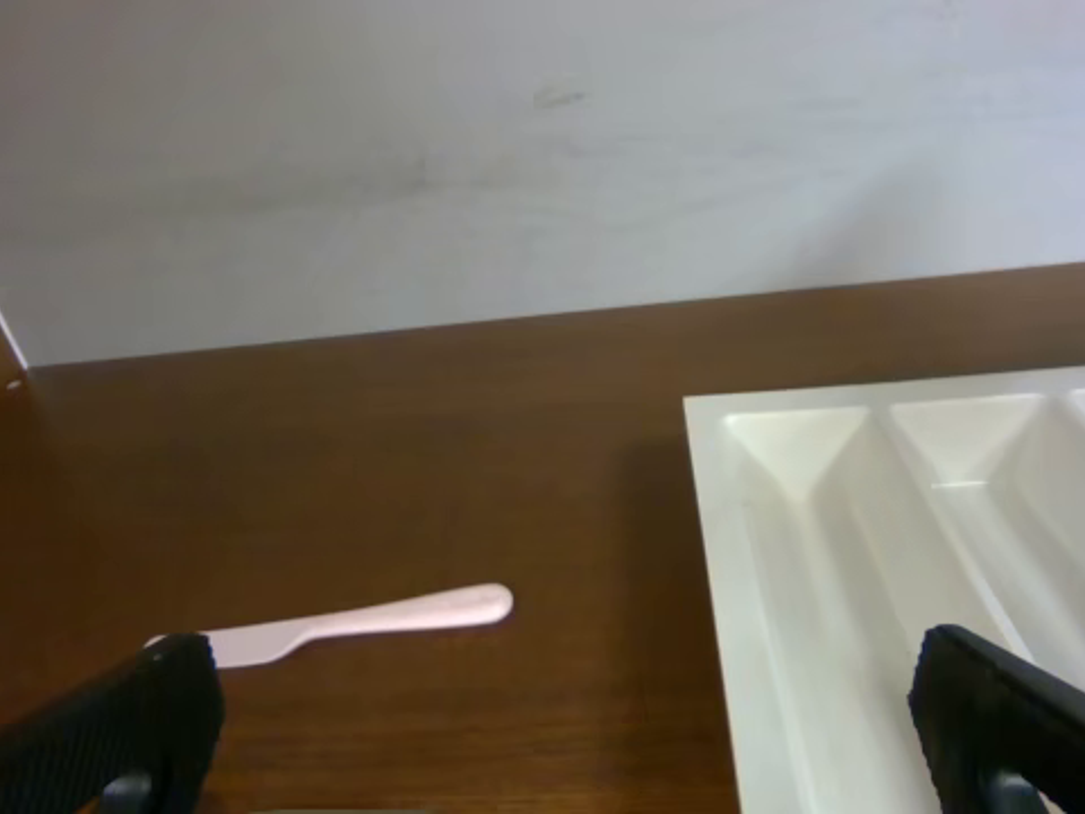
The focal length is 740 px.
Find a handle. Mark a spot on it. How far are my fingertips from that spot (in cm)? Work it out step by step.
Where the fingertips would meet: at (565, 668), depth ≈ 9.5 cm
Handle: at (466, 607), depth ≈ 33.1 cm
Forward = object depth - fingertip depth = 33.1 - 9.5 = 23.6 cm
Right of the fingertips ≈ -4.7 cm
Down from the fingertips ≈ 5.6 cm
Total distance = sqrt(forward^2 + right^2 + down^2) = sqrt(23.6^2 + (-4.7)^2 + 5.6^2) = 24.7 cm
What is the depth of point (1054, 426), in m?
0.337
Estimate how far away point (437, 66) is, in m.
0.520
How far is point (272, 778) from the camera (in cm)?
27.0
